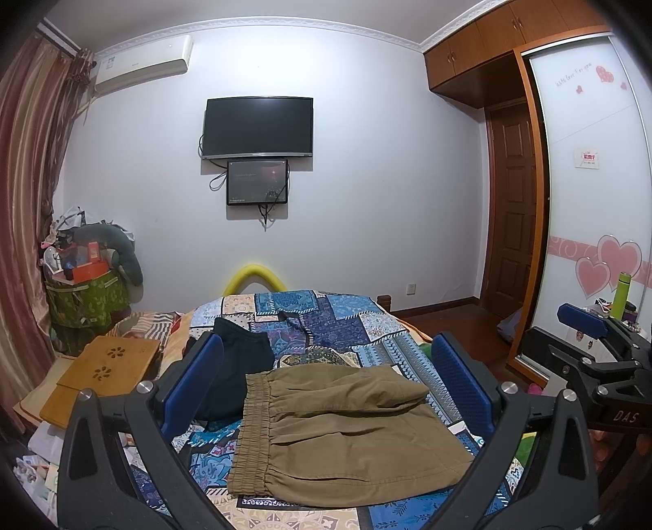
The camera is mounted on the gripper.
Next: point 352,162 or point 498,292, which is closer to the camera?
point 352,162

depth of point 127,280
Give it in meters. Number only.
1.41

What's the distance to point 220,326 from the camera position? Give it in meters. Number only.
0.67

